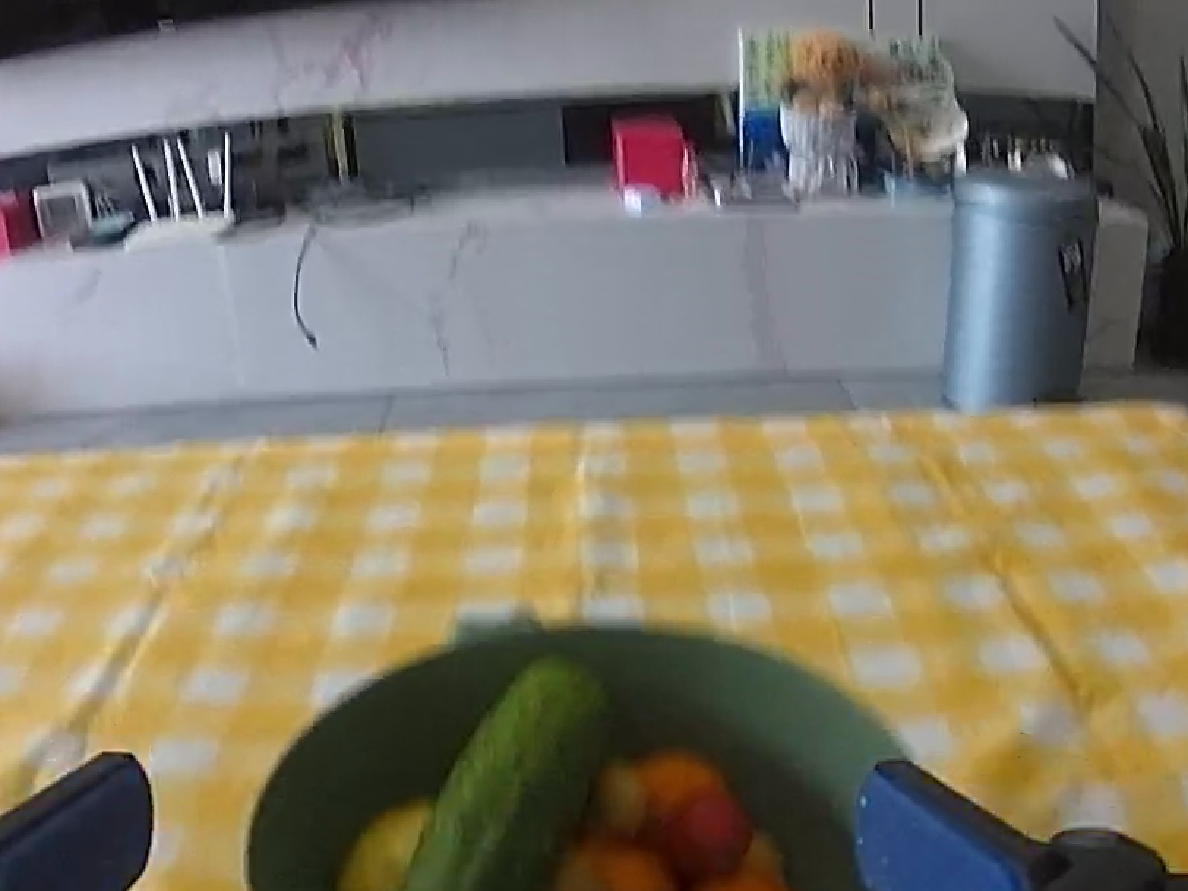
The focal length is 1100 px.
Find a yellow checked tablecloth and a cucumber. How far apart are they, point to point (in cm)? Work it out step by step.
Yellow checked tablecloth: at (379, 575), depth ≈ 58.9 cm
Cucumber: at (504, 824), depth ≈ 27.8 cm
Gap across the image ≈ 8.1 cm
Depth gap = 58.9 − 27.8 = 31.1 cm
Straight-line distance = √(gap across the image² + depth gap²) = √(8.1² + 31.1²) = 32.1 cm
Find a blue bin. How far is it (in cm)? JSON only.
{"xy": [1023, 290], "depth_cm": 158.6}
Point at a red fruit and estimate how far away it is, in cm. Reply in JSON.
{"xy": [708, 831], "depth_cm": 33.2}
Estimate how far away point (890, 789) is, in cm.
12.0
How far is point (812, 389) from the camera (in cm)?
187.0
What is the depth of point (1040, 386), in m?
1.65
